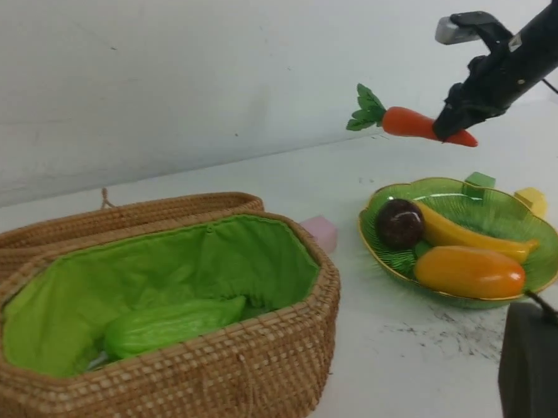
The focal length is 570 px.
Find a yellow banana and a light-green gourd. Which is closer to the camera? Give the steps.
Yellow banana: pixel (443, 233), depth ≈ 67.9 cm
Light-green gourd: pixel (150, 329), depth ≈ 49.3 cm
Depths: 49.3 < 67.9
Closer: light-green gourd
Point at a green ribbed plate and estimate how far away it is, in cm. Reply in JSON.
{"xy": [485, 209], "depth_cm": 76.1}
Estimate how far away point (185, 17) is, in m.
0.732
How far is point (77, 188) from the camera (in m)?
0.785
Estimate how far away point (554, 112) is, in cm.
117.6
